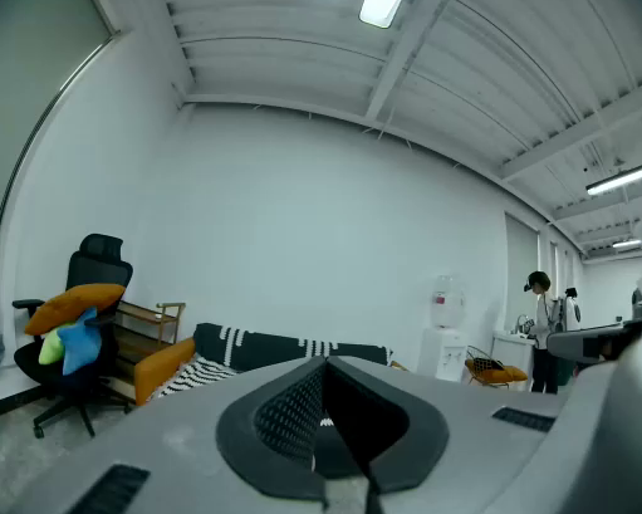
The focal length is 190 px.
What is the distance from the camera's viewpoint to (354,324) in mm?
1442

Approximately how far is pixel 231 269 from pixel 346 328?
39.41 inches

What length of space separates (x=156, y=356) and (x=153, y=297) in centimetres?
70.1

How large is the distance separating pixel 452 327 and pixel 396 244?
0.860 m

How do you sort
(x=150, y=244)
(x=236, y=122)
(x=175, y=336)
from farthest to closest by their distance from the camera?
(x=236, y=122), (x=150, y=244), (x=175, y=336)

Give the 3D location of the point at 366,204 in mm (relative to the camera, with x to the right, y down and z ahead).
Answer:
(394, -463, 1605)

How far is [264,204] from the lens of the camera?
58.01 inches

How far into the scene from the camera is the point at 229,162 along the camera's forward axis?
4.846 feet

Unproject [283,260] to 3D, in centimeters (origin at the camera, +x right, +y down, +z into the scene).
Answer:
(-28.9, 2.8, 143.4)

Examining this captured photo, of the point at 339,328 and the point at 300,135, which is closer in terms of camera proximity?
the point at 339,328

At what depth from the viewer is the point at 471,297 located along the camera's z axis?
5.396 ft

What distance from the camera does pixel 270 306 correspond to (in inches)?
53.92

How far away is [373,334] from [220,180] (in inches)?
71.80

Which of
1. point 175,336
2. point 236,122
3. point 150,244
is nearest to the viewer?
point 175,336

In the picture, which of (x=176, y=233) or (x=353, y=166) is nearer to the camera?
(x=176, y=233)

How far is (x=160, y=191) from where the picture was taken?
4.411ft

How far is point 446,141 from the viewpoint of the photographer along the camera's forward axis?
1.672 metres

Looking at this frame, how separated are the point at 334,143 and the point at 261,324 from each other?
171.3 cm

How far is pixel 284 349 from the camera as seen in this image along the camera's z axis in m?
1.262

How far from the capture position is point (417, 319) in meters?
1.526

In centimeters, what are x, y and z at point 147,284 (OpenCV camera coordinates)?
(-143.0, 21.4, 123.1)

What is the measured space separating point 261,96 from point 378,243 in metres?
1.723
